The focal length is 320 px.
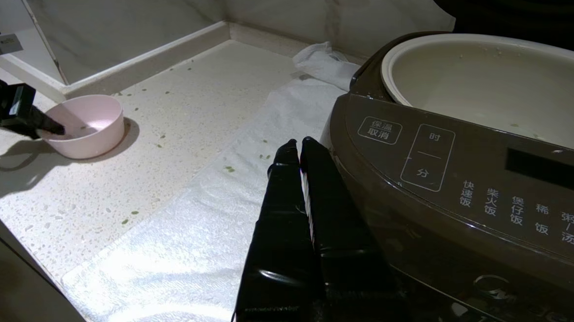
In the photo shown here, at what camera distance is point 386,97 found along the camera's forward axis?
11.21 inches

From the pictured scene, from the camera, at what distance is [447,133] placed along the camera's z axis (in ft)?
0.607

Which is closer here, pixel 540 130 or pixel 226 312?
pixel 226 312

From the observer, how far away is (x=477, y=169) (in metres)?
0.168

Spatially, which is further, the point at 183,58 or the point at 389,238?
the point at 183,58

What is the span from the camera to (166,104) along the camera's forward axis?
1.888 feet

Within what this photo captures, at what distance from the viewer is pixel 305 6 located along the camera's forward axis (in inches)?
25.76

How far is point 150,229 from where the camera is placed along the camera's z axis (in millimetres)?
372

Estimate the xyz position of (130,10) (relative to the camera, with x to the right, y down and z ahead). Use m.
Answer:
(-0.294, -0.283, 0.580)

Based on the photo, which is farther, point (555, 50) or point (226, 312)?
point (555, 50)

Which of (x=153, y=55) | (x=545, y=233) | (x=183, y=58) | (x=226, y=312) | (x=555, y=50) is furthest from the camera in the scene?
(x=183, y=58)

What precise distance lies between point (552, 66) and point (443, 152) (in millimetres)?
271

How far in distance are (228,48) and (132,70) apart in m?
0.235

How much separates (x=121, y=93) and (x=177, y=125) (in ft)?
0.566

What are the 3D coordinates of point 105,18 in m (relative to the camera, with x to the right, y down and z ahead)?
(-0.324, -0.255, 0.552)

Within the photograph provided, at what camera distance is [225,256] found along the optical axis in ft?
1.126

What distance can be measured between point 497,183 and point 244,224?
273mm

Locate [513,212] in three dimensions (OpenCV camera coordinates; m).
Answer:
(0.106, 0.024, 0.150)

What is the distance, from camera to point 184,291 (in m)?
0.320

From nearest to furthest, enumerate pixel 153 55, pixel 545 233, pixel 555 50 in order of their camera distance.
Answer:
pixel 545 233 < pixel 555 50 < pixel 153 55

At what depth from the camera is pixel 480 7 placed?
0.357 meters

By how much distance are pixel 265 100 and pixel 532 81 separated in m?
0.390

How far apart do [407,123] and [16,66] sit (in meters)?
0.751
